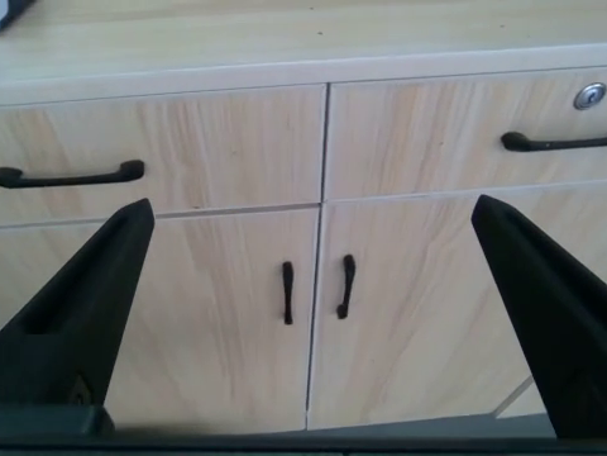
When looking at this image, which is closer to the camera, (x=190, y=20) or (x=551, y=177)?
(x=190, y=20)

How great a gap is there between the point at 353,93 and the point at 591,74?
0.699 ft

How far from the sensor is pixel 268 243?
482 millimetres

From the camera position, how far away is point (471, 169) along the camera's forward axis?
0.440 m

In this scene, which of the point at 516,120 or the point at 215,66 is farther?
the point at 516,120

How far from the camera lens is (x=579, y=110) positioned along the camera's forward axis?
0.400 meters

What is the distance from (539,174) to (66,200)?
0.497 m

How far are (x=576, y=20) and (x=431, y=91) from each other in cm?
12.9

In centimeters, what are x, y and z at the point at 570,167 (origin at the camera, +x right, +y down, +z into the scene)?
(29.7, -6.7, 47.1)

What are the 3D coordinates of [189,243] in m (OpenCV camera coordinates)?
(-0.130, 0.018, 0.463)

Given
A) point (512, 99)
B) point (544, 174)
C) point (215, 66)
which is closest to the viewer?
point (215, 66)

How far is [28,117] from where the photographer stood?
307 mm

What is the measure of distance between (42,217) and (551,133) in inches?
20.24

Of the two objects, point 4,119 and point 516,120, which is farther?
point 516,120

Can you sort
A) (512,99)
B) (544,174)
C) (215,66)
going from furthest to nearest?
(544,174) > (512,99) > (215,66)

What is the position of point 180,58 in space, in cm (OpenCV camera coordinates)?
(-9.1, -12.4, 29.8)

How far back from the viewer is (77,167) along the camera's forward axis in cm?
35.1

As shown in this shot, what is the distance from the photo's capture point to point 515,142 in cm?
40.6

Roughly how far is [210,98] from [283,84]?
0.058m

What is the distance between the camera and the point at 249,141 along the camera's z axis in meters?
0.358

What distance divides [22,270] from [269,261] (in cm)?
29.4

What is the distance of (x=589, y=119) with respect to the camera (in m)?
0.413

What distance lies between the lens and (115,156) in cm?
34.8
